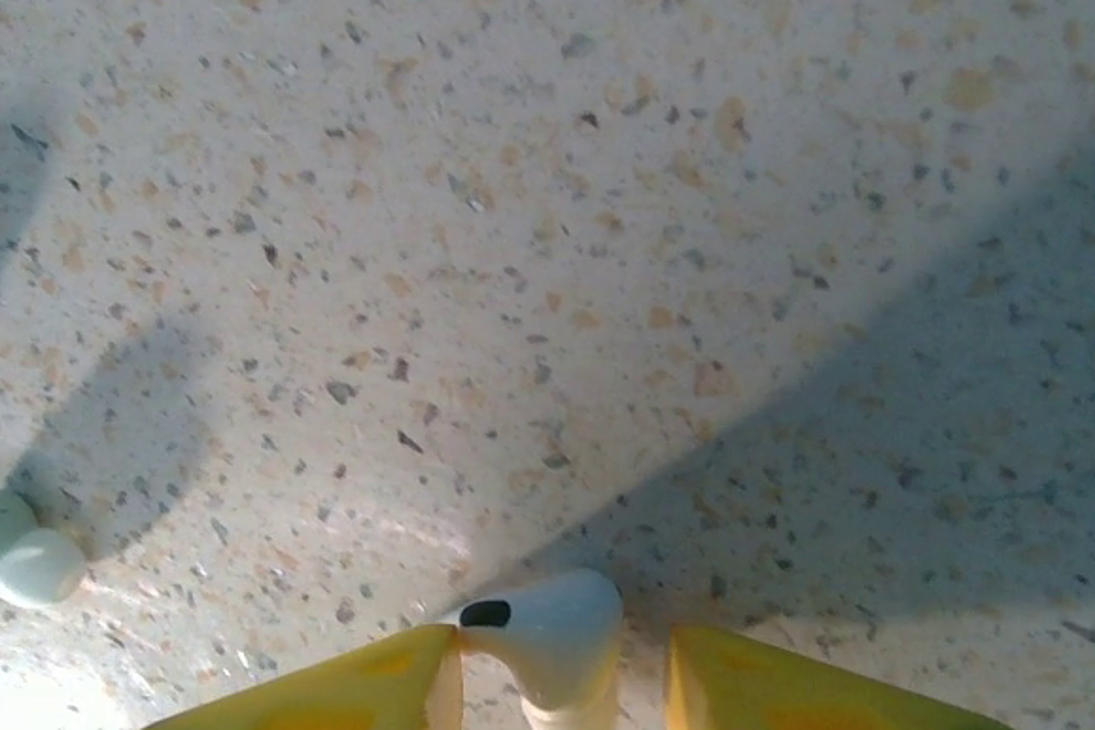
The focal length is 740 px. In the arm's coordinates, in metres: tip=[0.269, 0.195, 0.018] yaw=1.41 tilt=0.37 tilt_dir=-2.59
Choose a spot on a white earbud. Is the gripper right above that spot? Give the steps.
White earbud: at (553, 649)
Spot straight below the gripper: (562, 662)
Gap right in the picture ≈ 0.000 m
Gap up in the picture ≈ 0.003 m
Picture right, in the arm's axes = (cos(yaw), sin(yaw)) = (cos(1.41), sin(1.41)) = (0.160, 0.987)
Picture up, in the arm's axes = (-sin(yaw), cos(yaw)) = (-0.987, 0.160)
Move = gap right × picture right + gap up × picture up = 0.000 × (0.160, 0.987) + 0.003 × (-0.987, 0.160) = (-0.003, 0.000) m
Target = tip + move = (0.269, 0.195) + (-0.003, 0.000) = (0.266, 0.195) m
Distance to move = √((-0.003)² + 0.000²) = 0.003 m
Lined up (within 0.02 m)? 0.003 < 0.02, so yes
